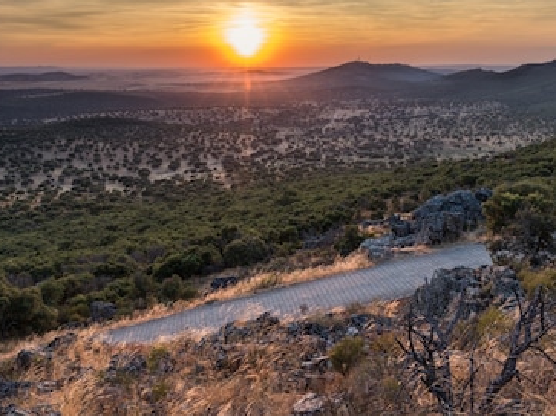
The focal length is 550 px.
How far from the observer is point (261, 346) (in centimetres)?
834

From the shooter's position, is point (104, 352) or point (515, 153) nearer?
point (104, 352)

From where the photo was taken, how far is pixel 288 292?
1419 cm

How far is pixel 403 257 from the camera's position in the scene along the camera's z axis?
16.2 m

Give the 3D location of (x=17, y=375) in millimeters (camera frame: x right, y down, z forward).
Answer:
(-4340, 2794, 8980)

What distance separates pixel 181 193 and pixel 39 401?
3906cm

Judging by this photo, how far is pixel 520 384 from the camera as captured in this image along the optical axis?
468cm

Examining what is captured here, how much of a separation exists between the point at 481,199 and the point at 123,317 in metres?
14.1

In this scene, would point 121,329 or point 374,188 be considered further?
point 374,188

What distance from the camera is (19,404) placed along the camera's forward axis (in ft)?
21.8

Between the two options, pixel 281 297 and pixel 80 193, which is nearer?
pixel 281 297

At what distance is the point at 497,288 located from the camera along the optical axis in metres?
9.89

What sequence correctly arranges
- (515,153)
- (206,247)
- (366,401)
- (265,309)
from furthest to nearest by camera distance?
(515,153)
(206,247)
(265,309)
(366,401)

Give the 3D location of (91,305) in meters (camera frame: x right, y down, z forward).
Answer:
(-6.01, 3.12, 17.41)

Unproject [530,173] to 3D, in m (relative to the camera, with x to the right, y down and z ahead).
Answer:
(13.78, -1.91, 31.43)

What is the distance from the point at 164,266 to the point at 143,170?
37917 mm

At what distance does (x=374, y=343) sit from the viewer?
7.29 meters

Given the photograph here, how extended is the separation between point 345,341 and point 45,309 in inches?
476

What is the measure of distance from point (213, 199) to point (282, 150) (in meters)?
33.0

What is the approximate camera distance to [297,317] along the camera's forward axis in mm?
11399

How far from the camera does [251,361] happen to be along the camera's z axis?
25.1 ft

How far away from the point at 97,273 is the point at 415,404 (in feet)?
62.6

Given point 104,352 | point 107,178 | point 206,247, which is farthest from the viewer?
point 107,178
